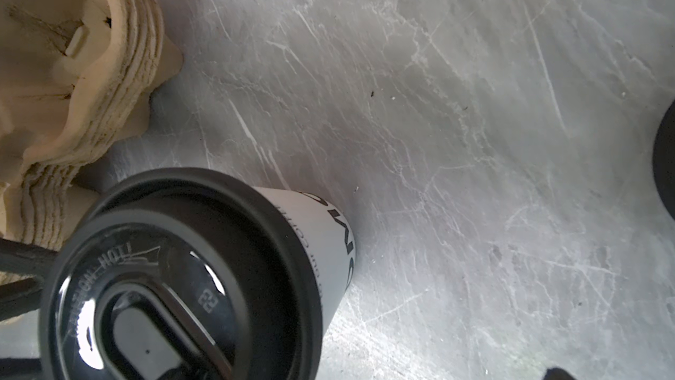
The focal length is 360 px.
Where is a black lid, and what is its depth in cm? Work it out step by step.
Location: (183, 282)
Edge pixels: (55, 265), (315, 369)
Size in pixels = √((315 − 55)² + (369 − 265)²) = 280 px
Physical size ≈ 7.8 cm
Depth = focal length × physical size ÷ size in pixels = 360 × 7.8 ÷ 280 = 10.0 cm
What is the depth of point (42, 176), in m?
0.192
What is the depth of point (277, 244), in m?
0.099
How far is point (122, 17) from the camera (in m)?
0.165
